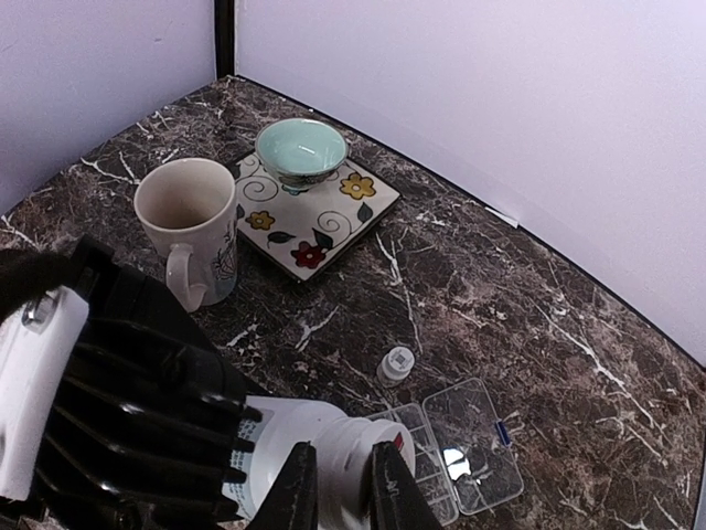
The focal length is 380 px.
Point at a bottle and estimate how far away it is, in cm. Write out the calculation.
Position in the image: (395, 364)
Opposite edges: (384, 356), (405, 376)
Span in the image = √((405 − 384)² + (376 − 356)²) = 29 px
Physical span ≈ 2.7 cm
Distance = focal length × physical span ÷ span in the image = 380 × 2.7 ÷ 29 = 35.4 cm
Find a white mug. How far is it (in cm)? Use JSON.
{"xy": [184, 199], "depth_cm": 34.1}
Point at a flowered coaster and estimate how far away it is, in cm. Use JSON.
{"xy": [302, 229], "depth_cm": 46.6}
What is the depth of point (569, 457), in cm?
34.8
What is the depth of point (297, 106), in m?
0.638
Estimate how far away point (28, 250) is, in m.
0.388
